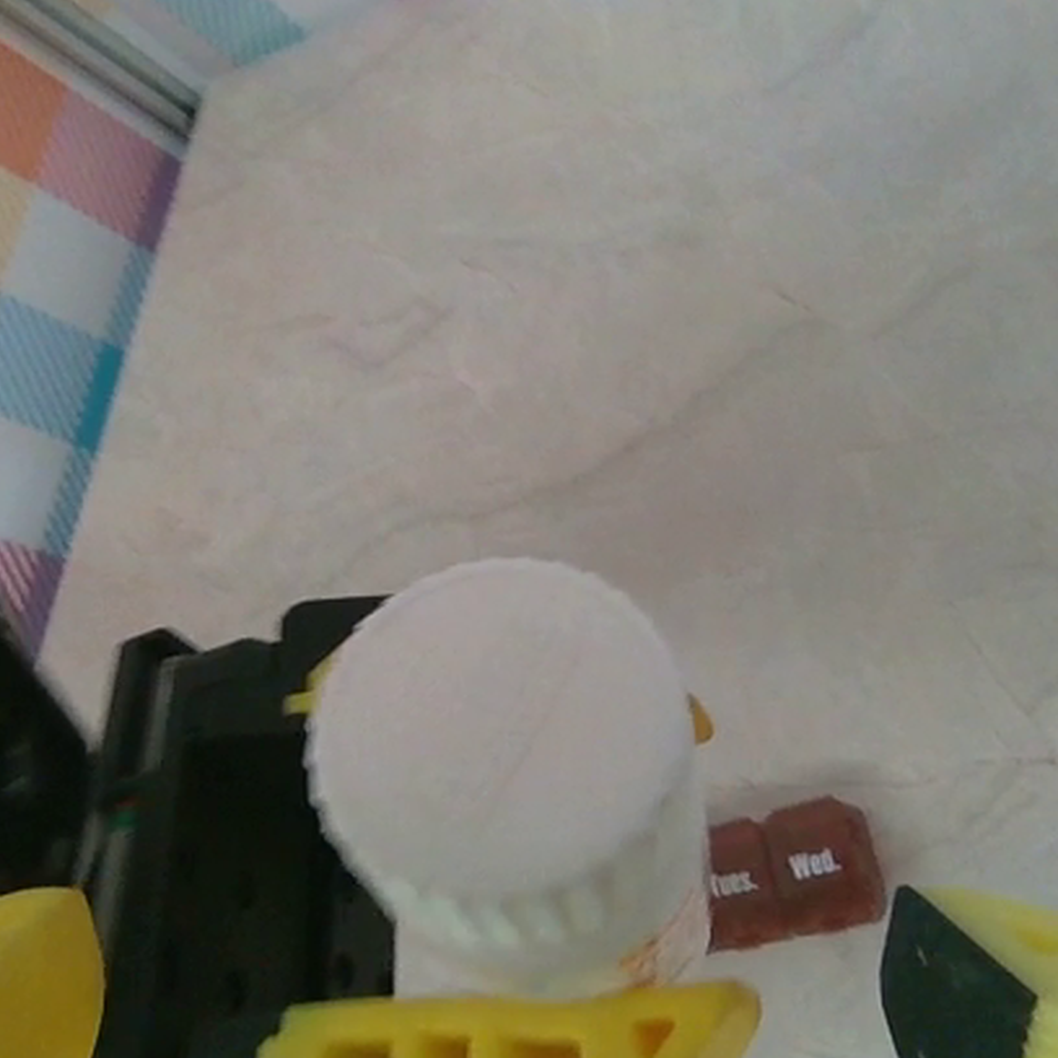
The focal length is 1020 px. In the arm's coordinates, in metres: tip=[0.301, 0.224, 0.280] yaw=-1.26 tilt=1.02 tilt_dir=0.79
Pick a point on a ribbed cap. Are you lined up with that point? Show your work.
Ribbed cap: at (504, 758)
Where the gripper would land if lowered straight down: (539, 942)
Offset right in the image: about -0.001 m
Offset up in the image: about 0.017 m
Image right, in the arm's axes = (cos(yaw), sin(yaw)) = (cos(-1.26), sin(-1.26)) = (0.306, -0.952)
Image up, in the arm's axes = (-sin(yaw), cos(yaw)) = (0.952, 0.306)
Move = offset right * image right + offset up * image up = -0.001 * (0.306, -0.952) + 0.017 * (0.952, 0.306) = (0.016, 0.006) m
New position = tip + move = (0.301, 0.224) + (0.016, 0.006) = (0.317, 0.230) m
Distance to move = sqrt(0.016^2 + 0.006^2) = 0.017 m
Lined up (within 0.02 m)? 0.017 < 0.02, so yes
